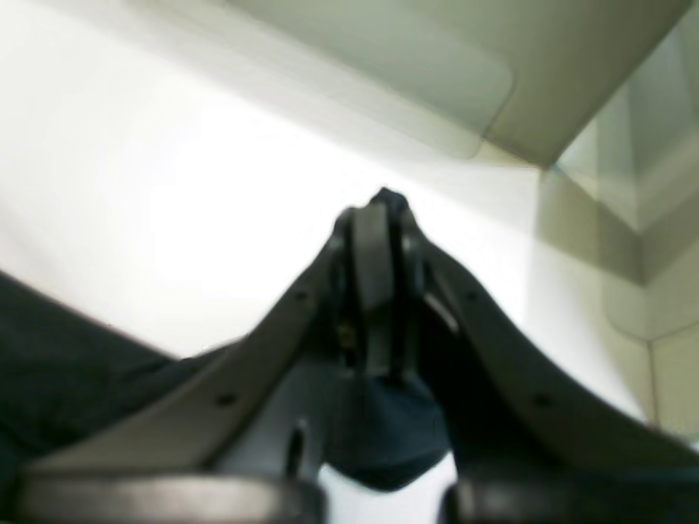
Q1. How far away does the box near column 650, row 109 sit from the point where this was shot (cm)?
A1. Around 58.3 centimetres.

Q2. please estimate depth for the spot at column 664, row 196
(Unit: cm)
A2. Around 49.3 centimetres.

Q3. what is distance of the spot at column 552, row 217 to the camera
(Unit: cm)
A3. Around 48.5 centimetres.

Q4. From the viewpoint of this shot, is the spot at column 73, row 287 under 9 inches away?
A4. No.

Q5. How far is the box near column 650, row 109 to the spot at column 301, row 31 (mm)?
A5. Around 542 millimetres.

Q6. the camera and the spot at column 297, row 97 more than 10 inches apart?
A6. Yes.

